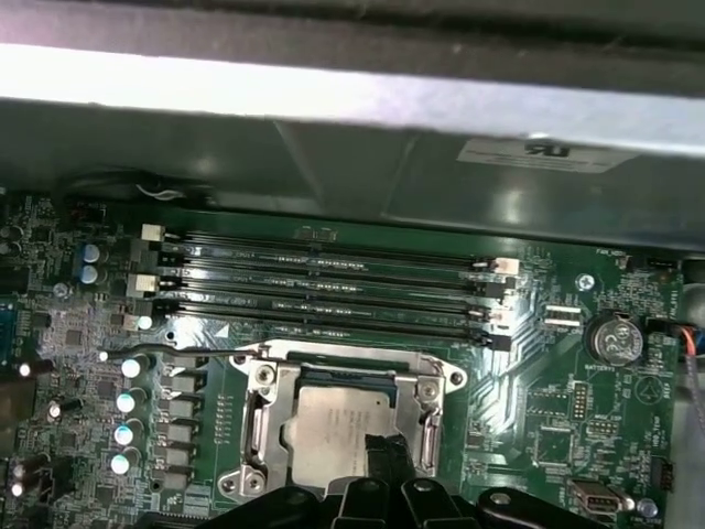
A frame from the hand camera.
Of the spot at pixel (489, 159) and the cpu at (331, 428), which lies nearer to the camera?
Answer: spot at pixel (489, 159)
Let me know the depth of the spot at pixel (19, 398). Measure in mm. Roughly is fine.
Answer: 182
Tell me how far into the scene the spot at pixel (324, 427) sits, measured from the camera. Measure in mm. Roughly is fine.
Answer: 181
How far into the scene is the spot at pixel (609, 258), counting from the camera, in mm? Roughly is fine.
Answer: 189
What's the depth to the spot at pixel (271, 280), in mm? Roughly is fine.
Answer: 189
